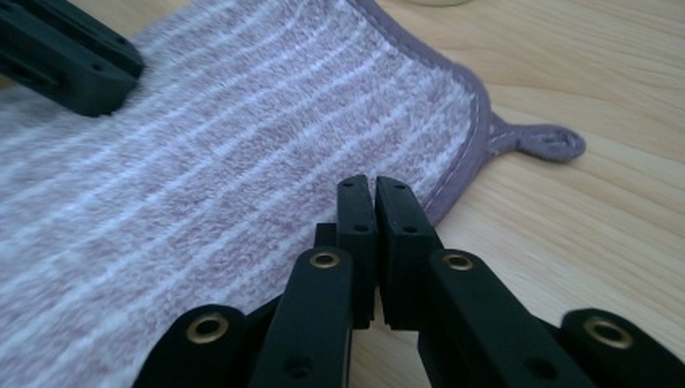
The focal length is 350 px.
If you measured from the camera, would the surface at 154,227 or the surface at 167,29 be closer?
surface at 154,227
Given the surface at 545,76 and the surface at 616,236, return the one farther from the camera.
surface at 545,76
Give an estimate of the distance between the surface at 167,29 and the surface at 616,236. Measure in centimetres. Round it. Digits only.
21
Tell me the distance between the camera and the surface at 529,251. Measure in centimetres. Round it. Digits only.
12
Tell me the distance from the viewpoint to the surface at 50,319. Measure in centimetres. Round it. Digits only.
9
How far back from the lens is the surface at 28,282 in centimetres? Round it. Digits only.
9
